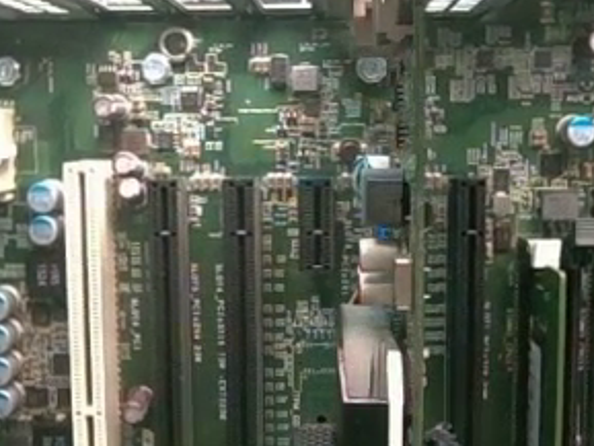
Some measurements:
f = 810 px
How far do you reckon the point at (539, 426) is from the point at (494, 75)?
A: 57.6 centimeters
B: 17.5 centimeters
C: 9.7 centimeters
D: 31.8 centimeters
C
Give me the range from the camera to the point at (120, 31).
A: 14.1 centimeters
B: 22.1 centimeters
B
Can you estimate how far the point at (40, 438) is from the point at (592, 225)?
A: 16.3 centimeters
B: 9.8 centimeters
A
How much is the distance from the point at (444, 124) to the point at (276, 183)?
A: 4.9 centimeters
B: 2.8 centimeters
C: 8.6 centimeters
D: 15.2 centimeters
A
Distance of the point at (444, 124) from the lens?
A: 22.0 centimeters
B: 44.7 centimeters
A
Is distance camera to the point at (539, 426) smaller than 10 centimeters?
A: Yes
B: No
B
